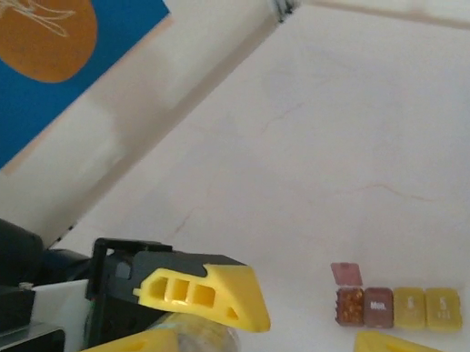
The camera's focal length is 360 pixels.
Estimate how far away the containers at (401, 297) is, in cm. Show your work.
Physical span ≈ 11.5 cm
Edge pixels: (337, 293), (459, 301)
Apparent span = √((459 − 337)² + (301 − 293)²) = 122 px
Depth = focal length × physical span / apparent span = 360 × 11.5 / 122 = 33.9 cm
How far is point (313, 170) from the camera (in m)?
0.507
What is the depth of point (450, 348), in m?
0.336
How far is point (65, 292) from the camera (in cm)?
18.4
